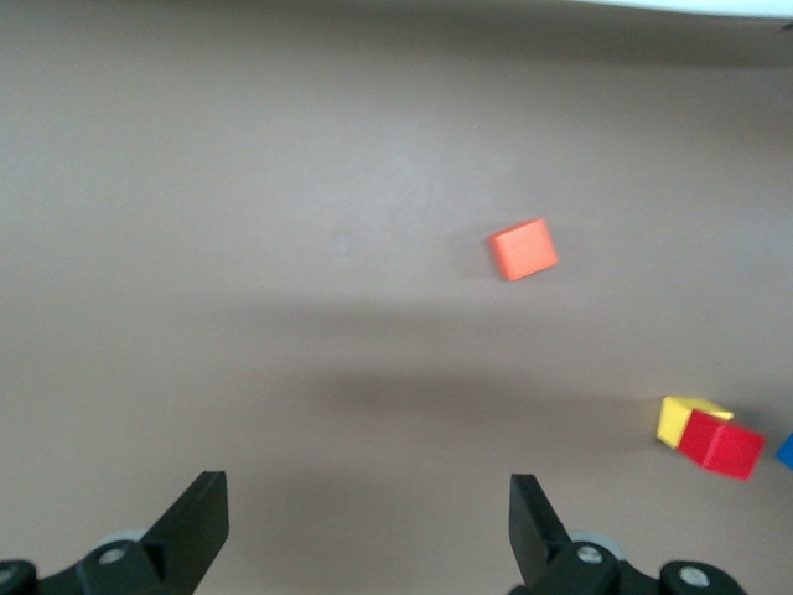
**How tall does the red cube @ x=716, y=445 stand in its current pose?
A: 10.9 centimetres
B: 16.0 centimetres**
A

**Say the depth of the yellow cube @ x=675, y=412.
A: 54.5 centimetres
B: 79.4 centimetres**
A

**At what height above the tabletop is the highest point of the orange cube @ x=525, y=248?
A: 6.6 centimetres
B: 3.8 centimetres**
B

